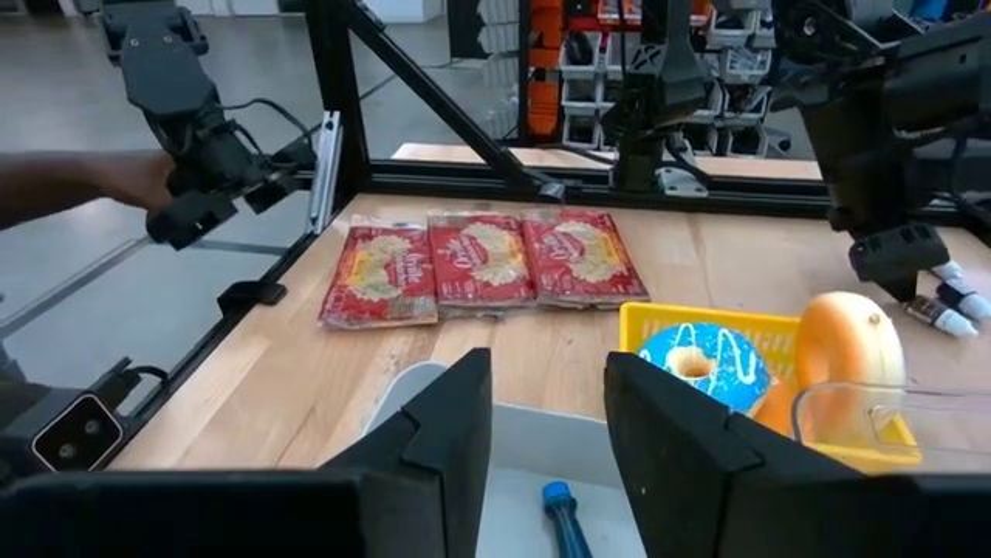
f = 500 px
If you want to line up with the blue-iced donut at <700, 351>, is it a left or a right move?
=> Right.
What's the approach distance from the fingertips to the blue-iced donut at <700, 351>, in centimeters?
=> About 18.8 cm.
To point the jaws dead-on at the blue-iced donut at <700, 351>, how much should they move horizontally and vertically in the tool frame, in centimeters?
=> 11.9 cm to the right / 9.9 cm down.
